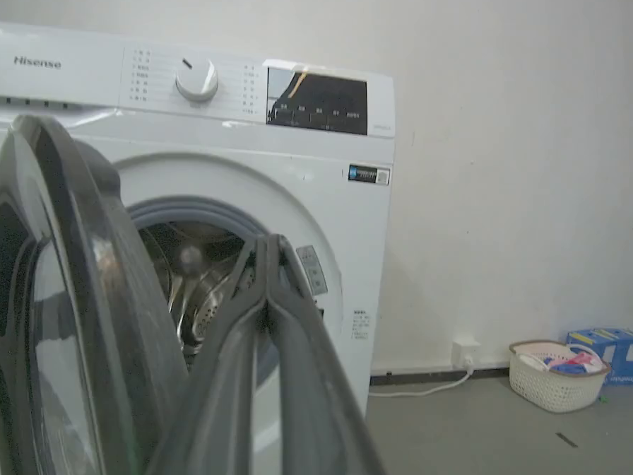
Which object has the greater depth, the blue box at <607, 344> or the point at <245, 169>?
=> blue box at <607, 344>
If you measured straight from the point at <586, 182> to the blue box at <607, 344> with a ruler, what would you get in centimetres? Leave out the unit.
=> 61.4
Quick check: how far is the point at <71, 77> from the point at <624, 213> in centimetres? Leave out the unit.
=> 188.8
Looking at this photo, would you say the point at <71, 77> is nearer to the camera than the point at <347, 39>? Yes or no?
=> yes
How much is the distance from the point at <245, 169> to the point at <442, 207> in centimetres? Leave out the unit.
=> 90.0
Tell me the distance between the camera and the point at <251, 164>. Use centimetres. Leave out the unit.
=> 48.2
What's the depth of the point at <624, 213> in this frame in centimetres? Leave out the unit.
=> 147.3
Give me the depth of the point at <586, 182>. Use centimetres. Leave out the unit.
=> 137.9
